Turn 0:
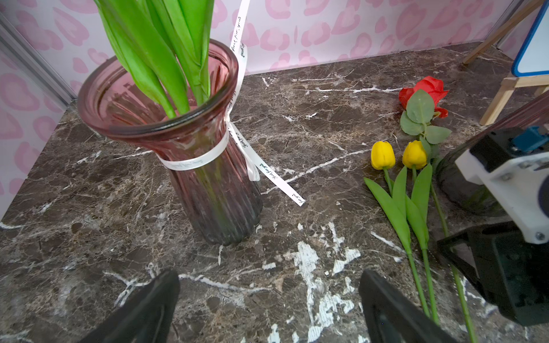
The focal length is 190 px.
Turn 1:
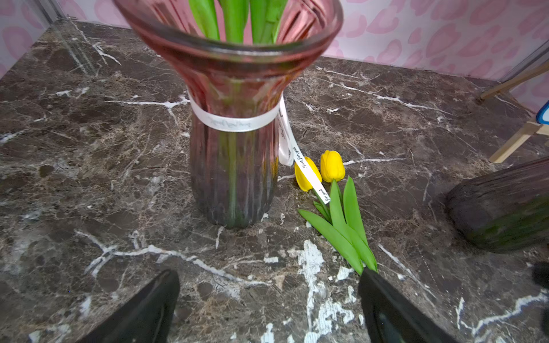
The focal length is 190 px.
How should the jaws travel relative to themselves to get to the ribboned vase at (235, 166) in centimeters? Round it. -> left 3 cm / up 3 cm / forward 7 cm
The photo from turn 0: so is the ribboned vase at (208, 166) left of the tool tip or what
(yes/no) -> yes
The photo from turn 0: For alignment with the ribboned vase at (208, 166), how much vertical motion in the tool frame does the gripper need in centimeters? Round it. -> up 2 cm
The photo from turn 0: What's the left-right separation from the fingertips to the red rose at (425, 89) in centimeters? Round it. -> right 29 cm
